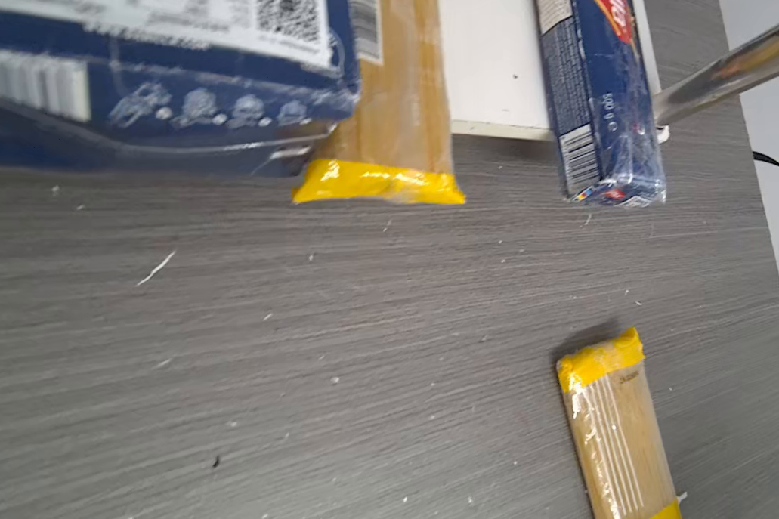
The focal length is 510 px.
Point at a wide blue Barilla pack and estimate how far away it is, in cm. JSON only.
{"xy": [600, 109], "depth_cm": 32.6}
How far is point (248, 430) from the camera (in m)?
0.275
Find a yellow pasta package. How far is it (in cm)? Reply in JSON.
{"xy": [600, 376], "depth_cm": 39.4}
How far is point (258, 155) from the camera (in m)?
0.204
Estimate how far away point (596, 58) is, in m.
0.331
